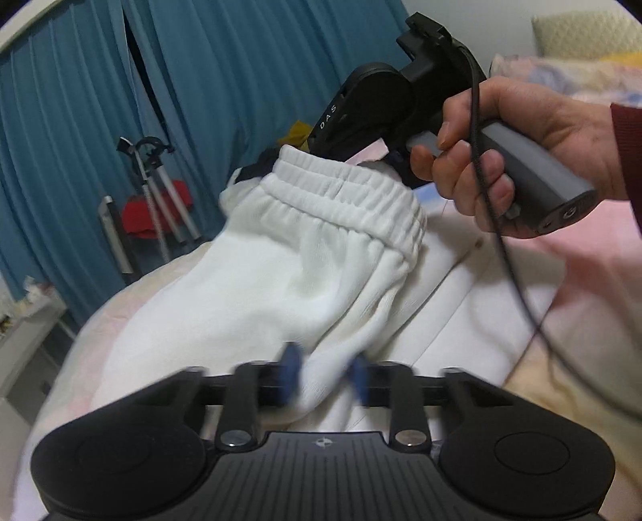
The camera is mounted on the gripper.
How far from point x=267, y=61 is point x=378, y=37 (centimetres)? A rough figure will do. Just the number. 79
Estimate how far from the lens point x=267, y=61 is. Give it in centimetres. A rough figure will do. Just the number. 136
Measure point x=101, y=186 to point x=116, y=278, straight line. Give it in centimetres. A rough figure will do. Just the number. 54
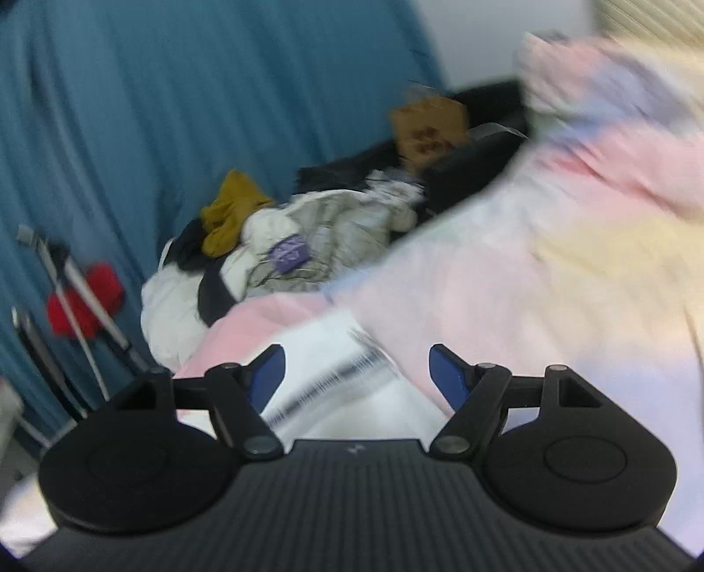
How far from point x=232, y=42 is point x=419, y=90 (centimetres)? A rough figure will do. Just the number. 81
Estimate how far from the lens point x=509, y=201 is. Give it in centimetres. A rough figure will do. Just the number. 43
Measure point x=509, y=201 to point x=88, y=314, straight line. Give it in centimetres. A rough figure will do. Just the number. 147
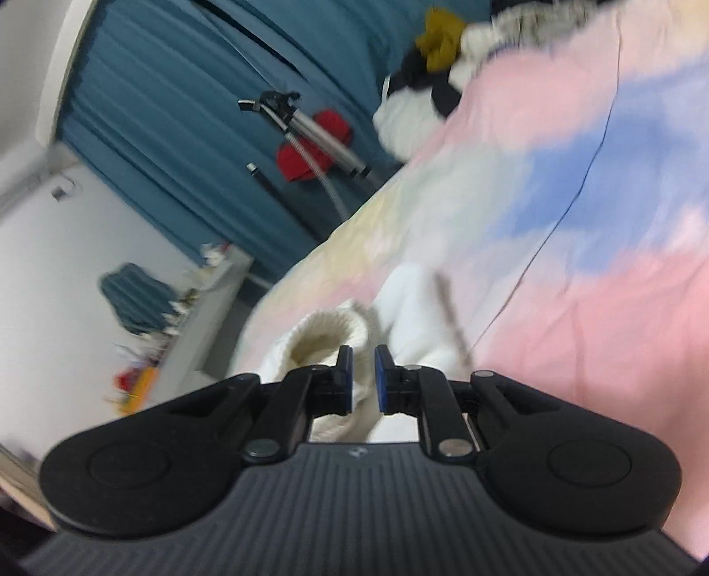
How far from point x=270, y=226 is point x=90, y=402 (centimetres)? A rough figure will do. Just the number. 143
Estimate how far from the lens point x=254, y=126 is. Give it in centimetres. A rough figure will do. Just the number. 152
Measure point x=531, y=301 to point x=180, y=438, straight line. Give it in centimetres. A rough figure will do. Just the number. 24
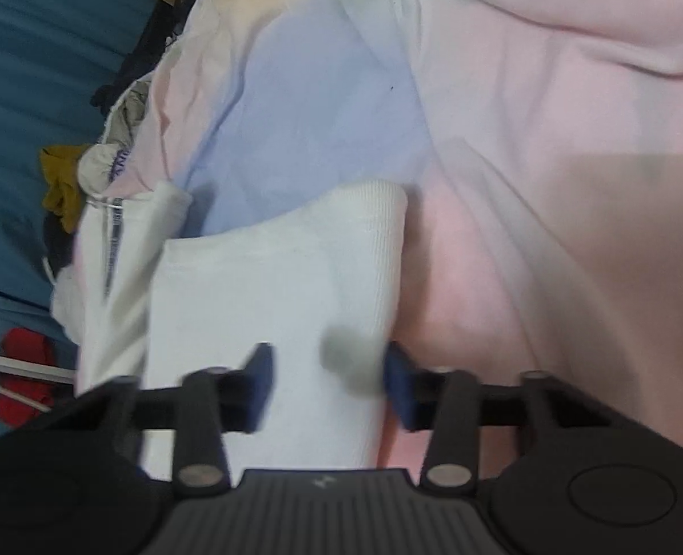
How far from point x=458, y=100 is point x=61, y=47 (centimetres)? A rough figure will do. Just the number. 161
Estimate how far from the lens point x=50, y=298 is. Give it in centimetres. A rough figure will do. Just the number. 133
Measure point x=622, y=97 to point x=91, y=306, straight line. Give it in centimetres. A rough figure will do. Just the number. 53
